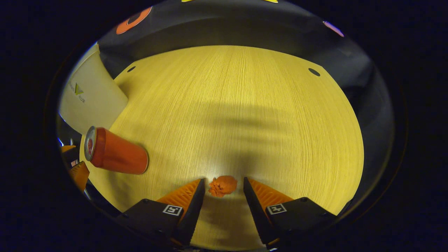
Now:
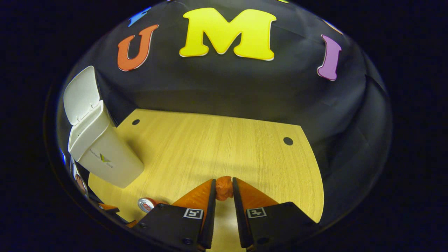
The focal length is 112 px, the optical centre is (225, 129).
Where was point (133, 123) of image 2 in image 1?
[128, 71]
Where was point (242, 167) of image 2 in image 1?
[263, 83]
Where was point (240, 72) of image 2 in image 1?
[246, 4]
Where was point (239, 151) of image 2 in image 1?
[256, 68]
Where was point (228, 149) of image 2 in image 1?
[241, 66]
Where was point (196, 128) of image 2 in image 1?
[198, 55]
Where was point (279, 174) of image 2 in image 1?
[315, 100]
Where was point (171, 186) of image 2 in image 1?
[155, 114]
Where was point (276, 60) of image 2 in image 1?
out of view
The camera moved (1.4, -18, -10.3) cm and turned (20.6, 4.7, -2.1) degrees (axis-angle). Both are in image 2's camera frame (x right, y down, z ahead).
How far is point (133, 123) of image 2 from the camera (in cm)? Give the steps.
In image 1: (128, 71)
Lens distortion: too large to triangulate
Depth by eye ≈ 49.0 cm
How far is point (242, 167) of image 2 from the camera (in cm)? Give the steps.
In image 1: (263, 83)
Lens distortion: too large to triangulate
Depth by eye ≈ 36.8 cm
